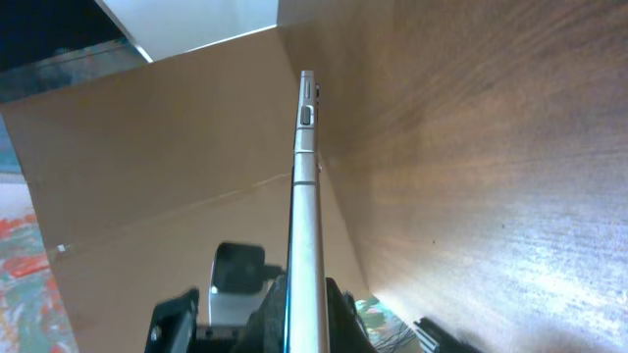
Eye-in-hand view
Operator: Between the surface at (507, 71) and the surface at (429, 302), how far is it? [meters]
Robot: 0.390 m
Operator: Ranking the surface at (429, 302) and the surface at (448, 56) by distance from the camera, which comes out farther?
Robot: the surface at (429, 302)
Operator: How far does the surface at (345, 168) lie from the point of view of this shot? [meters]
Robot: 0.706 m
Operator: What distance separates the surface at (374, 61) from the camera? [meters]
Robot: 0.418 m
Operator: Where along the depth axis is the surface at (507, 71), counting from the camera? [meters]
Robot: 0.229 m
